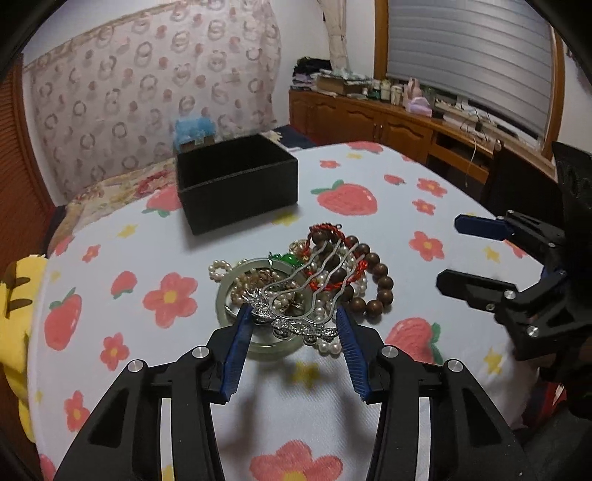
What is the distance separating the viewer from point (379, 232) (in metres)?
0.23

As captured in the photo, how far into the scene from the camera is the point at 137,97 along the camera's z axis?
3.880 feet

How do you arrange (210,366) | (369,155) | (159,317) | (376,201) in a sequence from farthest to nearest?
(369,155) → (376,201) → (159,317) → (210,366)

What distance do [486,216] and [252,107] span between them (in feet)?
6.92

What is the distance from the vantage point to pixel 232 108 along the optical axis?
1.72 meters

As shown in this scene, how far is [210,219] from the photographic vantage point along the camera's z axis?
224 millimetres

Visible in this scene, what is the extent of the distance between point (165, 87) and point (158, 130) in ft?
1.28

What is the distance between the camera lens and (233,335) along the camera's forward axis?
91 millimetres

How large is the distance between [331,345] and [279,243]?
11.2cm

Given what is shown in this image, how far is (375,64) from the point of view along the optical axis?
135.8cm

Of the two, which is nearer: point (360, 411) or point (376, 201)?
point (360, 411)

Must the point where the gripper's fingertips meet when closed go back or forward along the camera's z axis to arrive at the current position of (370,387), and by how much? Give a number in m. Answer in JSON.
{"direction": "back", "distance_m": 0.067}

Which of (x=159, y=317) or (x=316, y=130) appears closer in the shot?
(x=159, y=317)

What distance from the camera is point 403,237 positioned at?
9.01 inches

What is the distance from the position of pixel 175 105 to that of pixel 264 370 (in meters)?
2.12

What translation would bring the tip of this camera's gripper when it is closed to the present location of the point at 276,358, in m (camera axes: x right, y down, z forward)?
(-0.013, 0.038, 0.013)

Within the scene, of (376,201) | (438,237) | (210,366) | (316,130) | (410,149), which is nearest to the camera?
(210,366)

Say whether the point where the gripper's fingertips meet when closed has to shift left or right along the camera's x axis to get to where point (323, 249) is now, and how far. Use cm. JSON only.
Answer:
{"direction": "right", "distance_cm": 2.2}

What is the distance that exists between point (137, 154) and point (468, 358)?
2251 mm

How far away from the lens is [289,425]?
0.11 meters

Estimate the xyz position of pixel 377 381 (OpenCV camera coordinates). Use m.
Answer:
(0.028, 0.045, 0.066)

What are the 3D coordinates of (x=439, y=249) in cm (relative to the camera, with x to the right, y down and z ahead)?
(15.9, -0.3, 21.6)

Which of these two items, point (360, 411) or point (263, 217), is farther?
point (263, 217)

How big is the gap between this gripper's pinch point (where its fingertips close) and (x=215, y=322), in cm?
7.1

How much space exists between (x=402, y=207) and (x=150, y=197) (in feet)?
1.22

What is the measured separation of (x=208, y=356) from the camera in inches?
2.88

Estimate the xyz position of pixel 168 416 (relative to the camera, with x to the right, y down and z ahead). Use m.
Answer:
(-0.087, 0.112, 0.106)
